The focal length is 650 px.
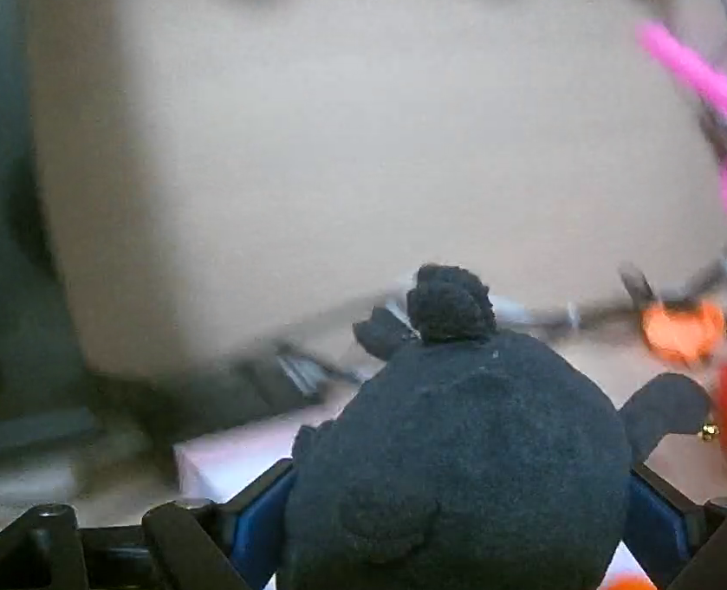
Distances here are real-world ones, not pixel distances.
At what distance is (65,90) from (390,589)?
13.17 inches

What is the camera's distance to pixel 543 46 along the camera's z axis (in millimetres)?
396

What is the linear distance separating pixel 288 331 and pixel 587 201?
231 millimetres

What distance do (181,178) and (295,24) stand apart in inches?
4.37

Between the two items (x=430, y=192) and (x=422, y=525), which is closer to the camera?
(x=422, y=525)

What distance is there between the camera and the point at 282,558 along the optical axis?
0.11 m

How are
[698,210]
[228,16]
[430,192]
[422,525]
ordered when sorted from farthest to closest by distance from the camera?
[698,210]
[430,192]
[228,16]
[422,525]

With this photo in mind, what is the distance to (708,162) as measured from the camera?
0.47 meters

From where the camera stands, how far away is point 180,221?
38.2cm

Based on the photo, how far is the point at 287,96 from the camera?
37.0 centimetres

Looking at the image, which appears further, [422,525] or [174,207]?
[174,207]

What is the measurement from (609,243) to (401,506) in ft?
1.35

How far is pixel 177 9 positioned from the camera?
0.33 m

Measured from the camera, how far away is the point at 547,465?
107 mm

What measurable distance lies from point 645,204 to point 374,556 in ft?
1.43

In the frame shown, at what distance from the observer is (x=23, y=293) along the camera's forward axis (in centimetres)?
24.8

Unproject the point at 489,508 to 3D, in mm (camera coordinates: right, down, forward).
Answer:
(20, 36, 103)

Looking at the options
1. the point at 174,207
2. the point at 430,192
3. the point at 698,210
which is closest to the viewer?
the point at 174,207

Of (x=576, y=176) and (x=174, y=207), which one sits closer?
(x=174, y=207)

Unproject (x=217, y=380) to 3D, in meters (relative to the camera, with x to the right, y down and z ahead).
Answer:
(-0.095, 0.054, 0.412)

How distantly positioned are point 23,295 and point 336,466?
0.19 m

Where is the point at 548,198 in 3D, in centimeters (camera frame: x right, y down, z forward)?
(12.9, -6.8, 44.0)

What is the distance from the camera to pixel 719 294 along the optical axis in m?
0.47
